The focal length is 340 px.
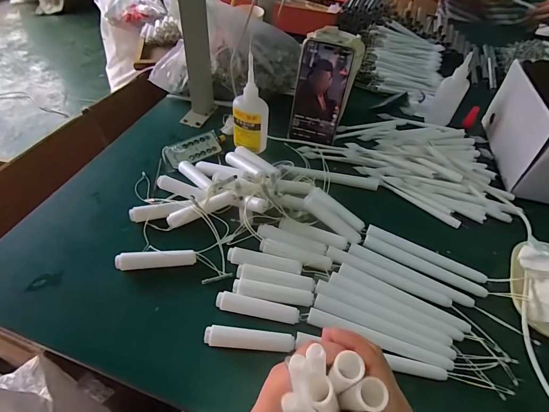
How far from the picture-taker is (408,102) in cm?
67.3

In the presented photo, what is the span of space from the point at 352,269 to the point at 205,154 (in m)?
0.29

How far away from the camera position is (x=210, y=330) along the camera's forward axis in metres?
0.34

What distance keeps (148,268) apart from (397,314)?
0.967 feet

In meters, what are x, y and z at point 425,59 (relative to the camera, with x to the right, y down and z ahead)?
(0.343, -0.331, 0.764)

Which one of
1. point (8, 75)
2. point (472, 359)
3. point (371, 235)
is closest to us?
point (472, 359)

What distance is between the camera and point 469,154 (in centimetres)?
55.5

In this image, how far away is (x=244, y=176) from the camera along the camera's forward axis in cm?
47.7

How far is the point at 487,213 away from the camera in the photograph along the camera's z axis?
49.2 cm

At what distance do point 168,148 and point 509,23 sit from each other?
3.927 ft

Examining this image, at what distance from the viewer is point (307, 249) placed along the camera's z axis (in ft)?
1.38

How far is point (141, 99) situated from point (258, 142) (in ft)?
2.35

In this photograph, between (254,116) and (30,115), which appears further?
(30,115)

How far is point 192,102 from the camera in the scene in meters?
0.61

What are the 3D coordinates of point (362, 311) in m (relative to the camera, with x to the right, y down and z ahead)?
(0.099, 0.119, 0.381)

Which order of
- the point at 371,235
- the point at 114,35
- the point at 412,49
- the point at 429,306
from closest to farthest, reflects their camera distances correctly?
the point at 429,306
the point at 371,235
the point at 412,49
the point at 114,35

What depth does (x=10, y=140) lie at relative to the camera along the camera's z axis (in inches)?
68.23

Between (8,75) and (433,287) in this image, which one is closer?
(433,287)

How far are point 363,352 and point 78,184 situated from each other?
44.0 cm

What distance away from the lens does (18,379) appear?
1.360 feet

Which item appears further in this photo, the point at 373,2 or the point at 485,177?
the point at 373,2

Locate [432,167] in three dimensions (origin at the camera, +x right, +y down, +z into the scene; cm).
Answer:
(24.4, -5.9, 52.2)

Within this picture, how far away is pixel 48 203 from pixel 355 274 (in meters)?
0.41
